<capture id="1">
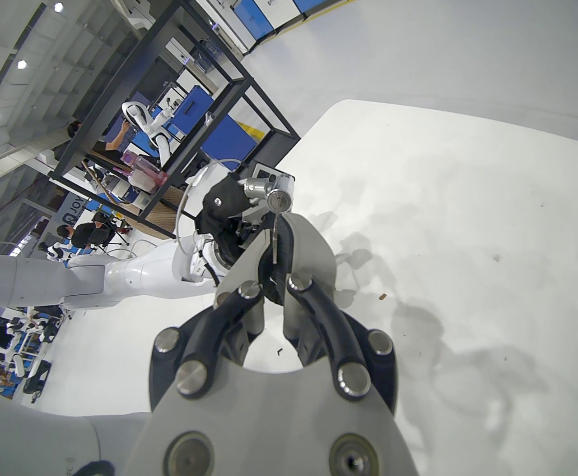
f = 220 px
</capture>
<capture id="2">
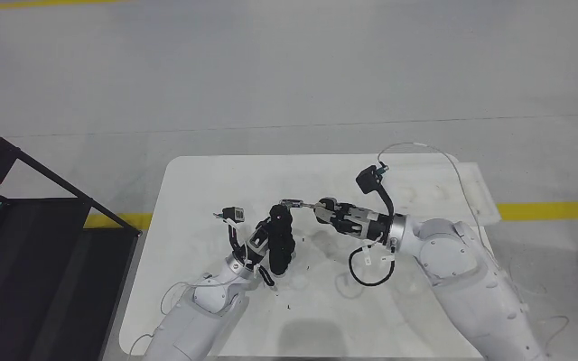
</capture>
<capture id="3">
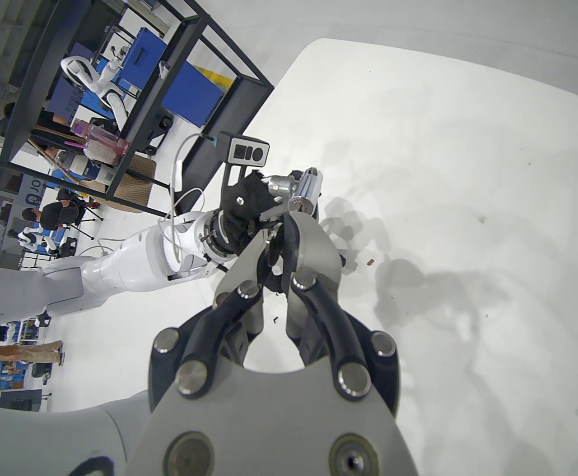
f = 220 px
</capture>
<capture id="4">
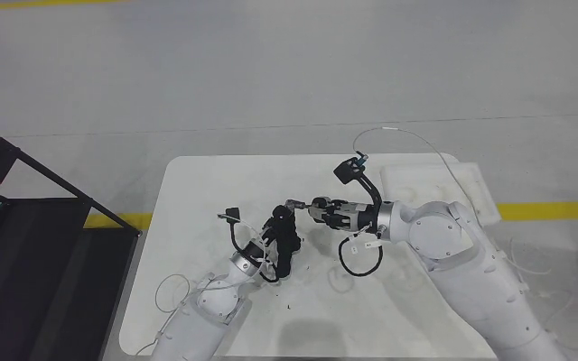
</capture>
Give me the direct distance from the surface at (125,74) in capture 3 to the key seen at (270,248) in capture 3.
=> 234.0 cm
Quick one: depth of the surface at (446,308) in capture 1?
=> 24.0 cm
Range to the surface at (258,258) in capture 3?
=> 10.8 cm
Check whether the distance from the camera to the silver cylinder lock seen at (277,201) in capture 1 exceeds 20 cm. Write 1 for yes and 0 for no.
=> 0
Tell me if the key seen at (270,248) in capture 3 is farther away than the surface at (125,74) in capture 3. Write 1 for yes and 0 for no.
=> 0
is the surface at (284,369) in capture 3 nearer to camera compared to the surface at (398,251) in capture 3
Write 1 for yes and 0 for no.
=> 0
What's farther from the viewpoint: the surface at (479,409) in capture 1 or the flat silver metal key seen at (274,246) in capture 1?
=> the surface at (479,409) in capture 1
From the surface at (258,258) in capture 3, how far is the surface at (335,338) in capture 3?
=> 5.4 cm
